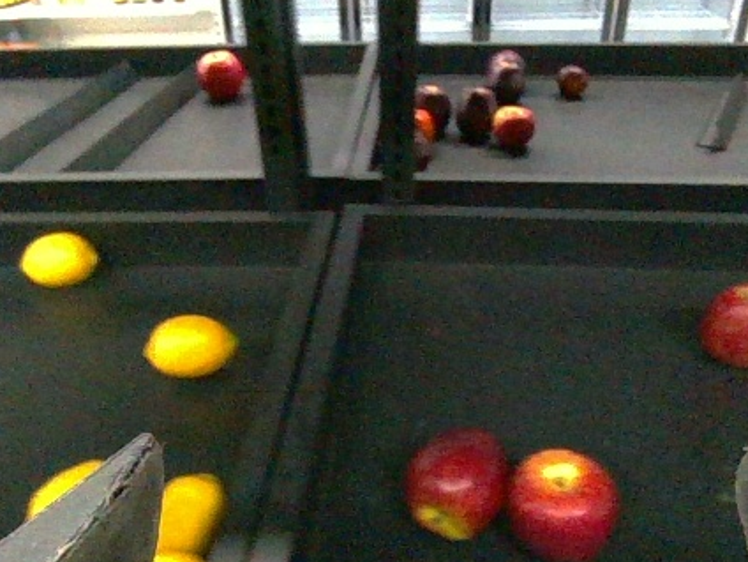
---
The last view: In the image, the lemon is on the left.
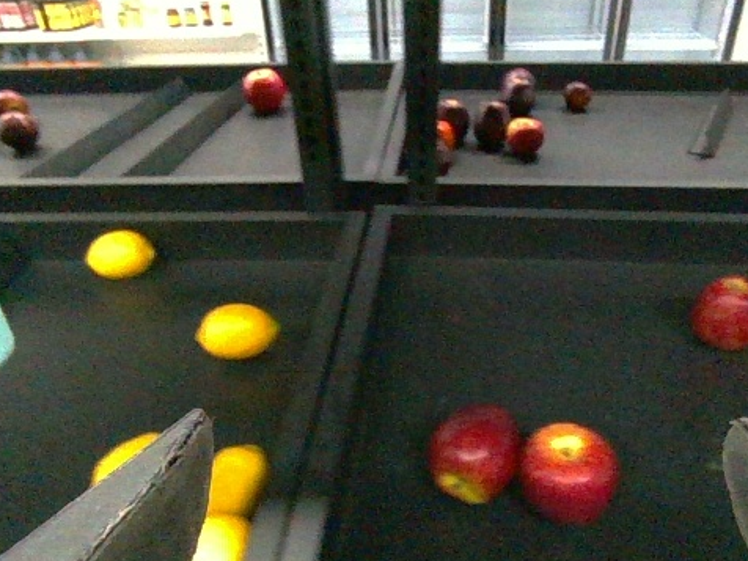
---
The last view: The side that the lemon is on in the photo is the left.
